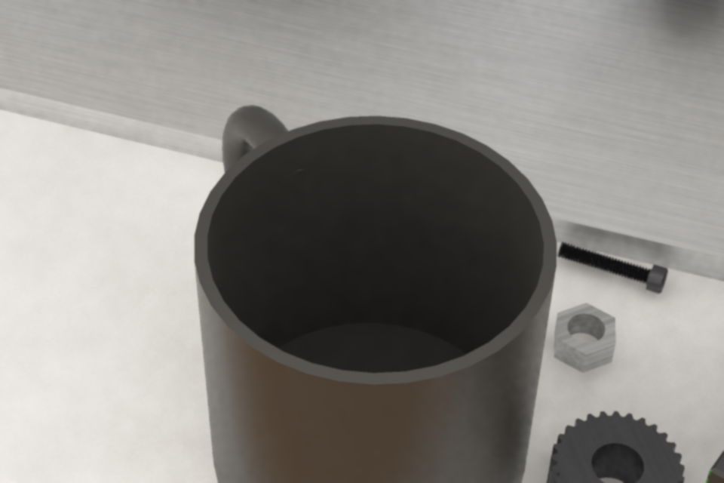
The distance between the lens and the nut @ (587,324) is 448 mm.
Point (432,171) lies at roughly 399 mm from the camera.
From the lens, the bolt @ (616,266) is about 461 mm away.
